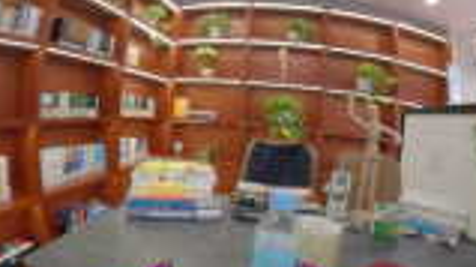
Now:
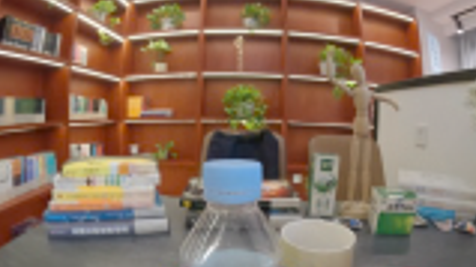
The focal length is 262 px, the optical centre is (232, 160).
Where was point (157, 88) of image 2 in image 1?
[203, 91]
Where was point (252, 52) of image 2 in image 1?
[295, 64]
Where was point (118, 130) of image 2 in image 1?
[164, 128]
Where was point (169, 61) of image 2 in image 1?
[215, 67]
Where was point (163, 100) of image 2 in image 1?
[208, 103]
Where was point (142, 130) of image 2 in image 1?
[186, 129]
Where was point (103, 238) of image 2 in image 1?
[172, 220]
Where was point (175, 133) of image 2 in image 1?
[217, 135]
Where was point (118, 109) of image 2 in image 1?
[165, 108]
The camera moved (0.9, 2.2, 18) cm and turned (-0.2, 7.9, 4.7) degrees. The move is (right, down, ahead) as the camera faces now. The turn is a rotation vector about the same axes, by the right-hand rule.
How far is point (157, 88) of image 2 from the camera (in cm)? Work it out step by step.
Match in image 1: (203, 91)
Lens distortion: small
With the camera's turn undone = (203, 91) rotated by (0.2, -7.9, -4.7) degrees = (160, 92)
Shift in y = 92 − 88 = 4 px, too small to triangulate
Estimated depth ≈ 259.3 cm
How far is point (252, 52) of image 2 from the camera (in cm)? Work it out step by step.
Match in image 1: (295, 64)
Lens distortion: too large to triangulate
Estimated depth ≈ 245.1 cm
